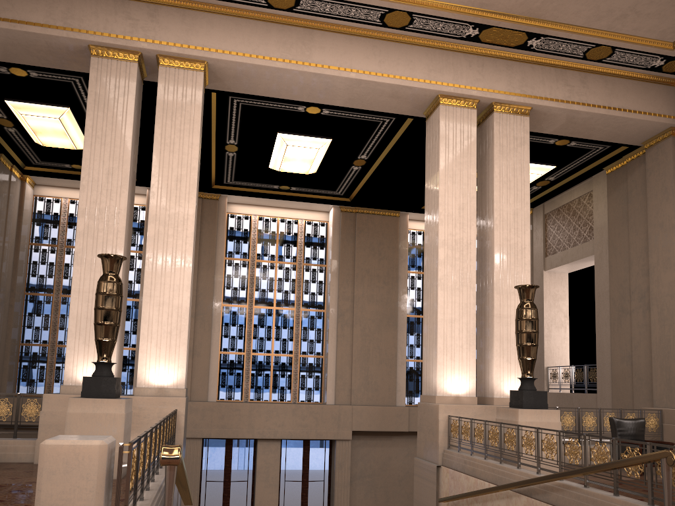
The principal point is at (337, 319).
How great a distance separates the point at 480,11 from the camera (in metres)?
9.39

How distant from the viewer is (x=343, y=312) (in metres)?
16.4

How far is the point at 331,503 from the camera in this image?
51.8 feet

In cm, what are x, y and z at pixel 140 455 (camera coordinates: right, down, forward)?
(-147, 101, 431)

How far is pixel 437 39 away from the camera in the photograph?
33.1 feet

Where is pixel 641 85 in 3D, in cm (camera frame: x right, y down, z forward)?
(575, -442, 1098)

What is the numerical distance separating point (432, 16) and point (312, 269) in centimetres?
860

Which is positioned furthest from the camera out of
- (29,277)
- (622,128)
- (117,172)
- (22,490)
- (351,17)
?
(29,277)

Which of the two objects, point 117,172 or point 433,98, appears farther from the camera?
point 433,98

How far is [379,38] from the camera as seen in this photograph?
993 centimetres

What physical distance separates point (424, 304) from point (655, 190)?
538 cm

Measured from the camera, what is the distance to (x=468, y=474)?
8.29 meters

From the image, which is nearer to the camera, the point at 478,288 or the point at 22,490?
the point at 22,490

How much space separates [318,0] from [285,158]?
14.3ft

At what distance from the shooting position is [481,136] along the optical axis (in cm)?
1091

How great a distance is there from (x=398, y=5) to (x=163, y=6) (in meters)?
3.73

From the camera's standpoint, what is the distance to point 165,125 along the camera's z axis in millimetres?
9179

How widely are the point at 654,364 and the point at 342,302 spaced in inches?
317

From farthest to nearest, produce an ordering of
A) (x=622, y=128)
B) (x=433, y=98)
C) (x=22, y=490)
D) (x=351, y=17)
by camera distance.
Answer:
(x=622, y=128), (x=433, y=98), (x=351, y=17), (x=22, y=490)

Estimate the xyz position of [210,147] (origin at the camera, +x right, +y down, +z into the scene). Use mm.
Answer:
(-2828, -3829, 12942)

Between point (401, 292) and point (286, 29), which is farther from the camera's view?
point (401, 292)

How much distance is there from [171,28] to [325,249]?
28.4 feet

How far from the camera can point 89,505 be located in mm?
3528
